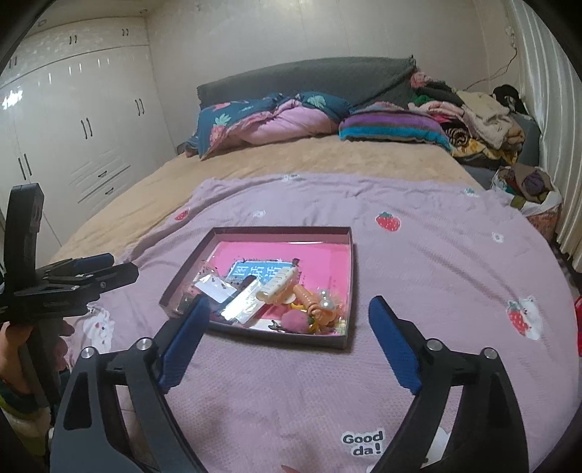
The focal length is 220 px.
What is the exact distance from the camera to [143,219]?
724 millimetres

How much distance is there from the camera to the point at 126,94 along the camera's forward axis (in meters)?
1.630

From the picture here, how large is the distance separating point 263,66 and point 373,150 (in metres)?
1.701

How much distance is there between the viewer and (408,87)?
140.1 cm

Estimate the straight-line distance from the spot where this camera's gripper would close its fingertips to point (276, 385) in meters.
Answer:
0.178

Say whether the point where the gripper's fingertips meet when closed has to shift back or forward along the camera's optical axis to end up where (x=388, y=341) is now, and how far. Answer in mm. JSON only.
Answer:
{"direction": "back", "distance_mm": 39}

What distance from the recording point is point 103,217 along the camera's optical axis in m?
0.880

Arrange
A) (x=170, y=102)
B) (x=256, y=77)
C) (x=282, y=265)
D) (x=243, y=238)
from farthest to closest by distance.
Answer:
1. (x=170, y=102)
2. (x=256, y=77)
3. (x=243, y=238)
4. (x=282, y=265)

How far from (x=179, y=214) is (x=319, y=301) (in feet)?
1.663

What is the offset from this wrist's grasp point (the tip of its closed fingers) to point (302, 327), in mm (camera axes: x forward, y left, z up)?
(130, -15, -72)

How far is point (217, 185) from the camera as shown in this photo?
2.441 feet

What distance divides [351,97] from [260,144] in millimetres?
1010

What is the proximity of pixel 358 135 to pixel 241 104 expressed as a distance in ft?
2.586

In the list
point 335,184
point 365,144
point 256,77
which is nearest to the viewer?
point 335,184

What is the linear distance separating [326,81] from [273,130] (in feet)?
3.043

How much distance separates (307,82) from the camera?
5.339 ft

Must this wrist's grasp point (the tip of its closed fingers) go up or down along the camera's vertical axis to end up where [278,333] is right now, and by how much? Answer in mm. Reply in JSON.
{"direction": "down", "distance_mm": 80}

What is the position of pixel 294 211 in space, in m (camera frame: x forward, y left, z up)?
(0.546, -0.013, 0.067)

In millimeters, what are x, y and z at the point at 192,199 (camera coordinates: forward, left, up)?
(695, 325, 133)

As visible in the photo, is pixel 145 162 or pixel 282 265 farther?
pixel 145 162

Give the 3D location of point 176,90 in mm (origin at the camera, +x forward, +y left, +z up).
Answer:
(2024, 1378, 1821)

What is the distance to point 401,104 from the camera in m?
1.503

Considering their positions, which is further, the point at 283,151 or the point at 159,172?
the point at 159,172

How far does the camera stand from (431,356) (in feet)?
0.206

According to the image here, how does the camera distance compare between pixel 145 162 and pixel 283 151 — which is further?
pixel 145 162

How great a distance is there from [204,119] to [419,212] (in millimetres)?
1384

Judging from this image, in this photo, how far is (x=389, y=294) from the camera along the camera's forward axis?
1.018ft
